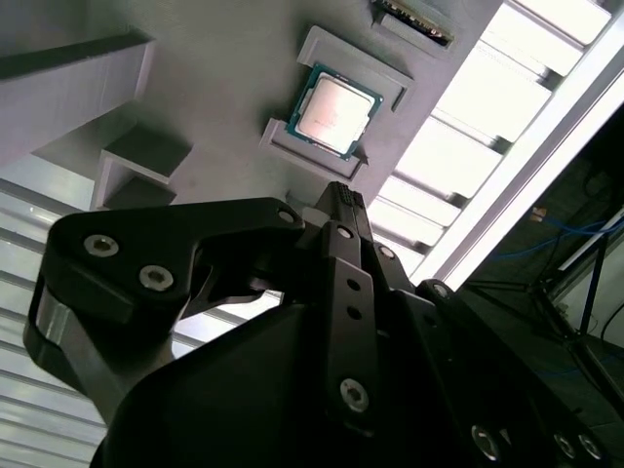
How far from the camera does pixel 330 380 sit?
0.065m

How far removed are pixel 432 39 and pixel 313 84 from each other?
2.24 inches

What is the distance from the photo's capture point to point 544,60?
0.195 meters

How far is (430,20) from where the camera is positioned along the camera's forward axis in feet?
0.525

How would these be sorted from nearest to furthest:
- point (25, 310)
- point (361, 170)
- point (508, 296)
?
1. point (361, 170)
2. point (25, 310)
3. point (508, 296)

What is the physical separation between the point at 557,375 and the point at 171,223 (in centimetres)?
188.1

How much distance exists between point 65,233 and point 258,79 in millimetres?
148

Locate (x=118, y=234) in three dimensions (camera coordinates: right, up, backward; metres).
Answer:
(-0.040, -0.001, -0.080)

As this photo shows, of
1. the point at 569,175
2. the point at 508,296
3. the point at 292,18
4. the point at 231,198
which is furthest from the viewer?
the point at 508,296

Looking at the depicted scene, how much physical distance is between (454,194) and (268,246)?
0.164 m

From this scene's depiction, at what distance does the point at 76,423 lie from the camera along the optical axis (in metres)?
0.378

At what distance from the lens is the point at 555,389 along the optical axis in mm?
1597

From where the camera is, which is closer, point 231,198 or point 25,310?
point 231,198

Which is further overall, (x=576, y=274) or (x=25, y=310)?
(x=576, y=274)

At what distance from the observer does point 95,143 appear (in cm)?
22.0

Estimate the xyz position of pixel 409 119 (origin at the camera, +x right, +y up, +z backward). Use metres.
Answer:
(0.053, 0.060, -0.206)

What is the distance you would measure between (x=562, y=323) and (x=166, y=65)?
1.168 m

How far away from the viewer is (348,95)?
0.618 ft

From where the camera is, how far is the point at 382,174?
22.4 cm

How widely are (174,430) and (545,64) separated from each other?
23.0 centimetres

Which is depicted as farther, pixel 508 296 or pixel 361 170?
pixel 508 296

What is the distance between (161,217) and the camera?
9.1cm

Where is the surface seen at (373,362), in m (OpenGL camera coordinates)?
(0.012, -0.025, -0.074)
